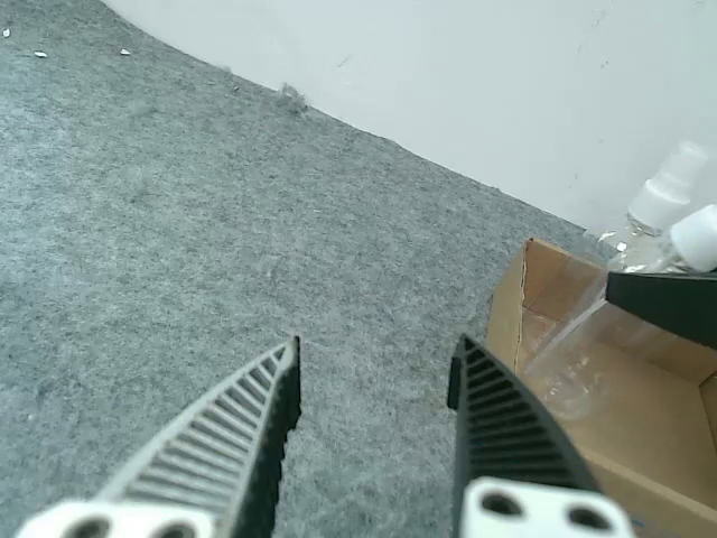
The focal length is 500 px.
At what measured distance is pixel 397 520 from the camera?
22.9 centimetres

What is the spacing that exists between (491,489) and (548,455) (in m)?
0.02

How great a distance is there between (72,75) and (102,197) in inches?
6.92

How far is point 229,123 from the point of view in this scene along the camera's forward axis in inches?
18.66

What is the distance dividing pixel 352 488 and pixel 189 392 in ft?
0.30

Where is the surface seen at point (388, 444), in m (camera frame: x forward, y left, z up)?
(0.257, -0.016, -0.085)

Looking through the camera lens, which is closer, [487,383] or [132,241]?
[487,383]

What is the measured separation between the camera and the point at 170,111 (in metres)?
0.46

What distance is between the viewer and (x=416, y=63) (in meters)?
0.51

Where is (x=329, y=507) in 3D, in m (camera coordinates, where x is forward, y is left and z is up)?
(0.228, 0.012, -0.103)

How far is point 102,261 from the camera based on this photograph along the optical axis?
0.31m

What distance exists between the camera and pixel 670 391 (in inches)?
14.49

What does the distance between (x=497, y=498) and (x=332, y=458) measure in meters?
0.18

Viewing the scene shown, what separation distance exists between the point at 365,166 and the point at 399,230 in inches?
3.65

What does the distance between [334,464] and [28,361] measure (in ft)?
0.52

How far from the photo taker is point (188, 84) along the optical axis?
0.50 metres

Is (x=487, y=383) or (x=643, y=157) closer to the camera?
(x=487, y=383)

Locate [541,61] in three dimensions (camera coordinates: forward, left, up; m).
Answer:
(0.474, -0.173, 0.202)

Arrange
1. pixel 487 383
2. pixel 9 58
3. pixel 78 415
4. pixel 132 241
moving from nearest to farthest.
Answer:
pixel 487 383 < pixel 78 415 < pixel 132 241 < pixel 9 58

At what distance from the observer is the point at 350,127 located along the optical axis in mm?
537

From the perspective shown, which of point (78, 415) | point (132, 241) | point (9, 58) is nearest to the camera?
point (78, 415)

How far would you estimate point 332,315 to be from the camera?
32.6 cm

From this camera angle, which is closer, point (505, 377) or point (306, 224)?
point (505, 377)
